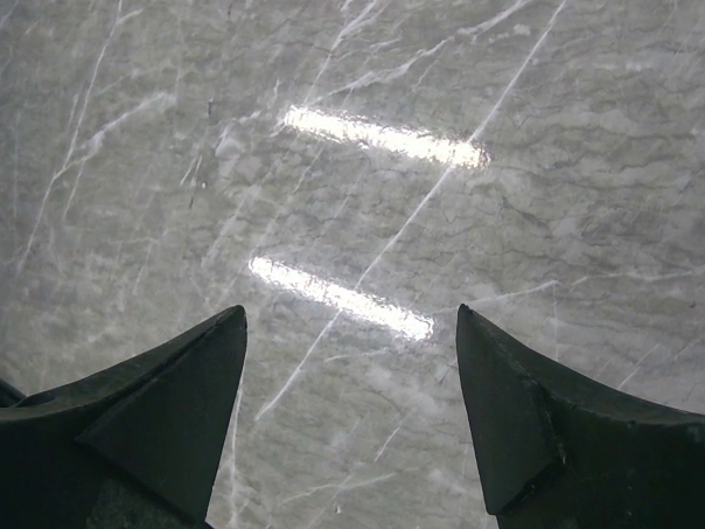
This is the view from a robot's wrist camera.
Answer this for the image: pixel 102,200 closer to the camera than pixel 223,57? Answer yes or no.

no

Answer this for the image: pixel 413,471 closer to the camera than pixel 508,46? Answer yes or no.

no

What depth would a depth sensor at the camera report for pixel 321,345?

about 12.0 in

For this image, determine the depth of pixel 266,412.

about 12.9 in

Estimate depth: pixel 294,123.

about 11.8 in

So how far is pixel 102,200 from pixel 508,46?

about 13.1 in

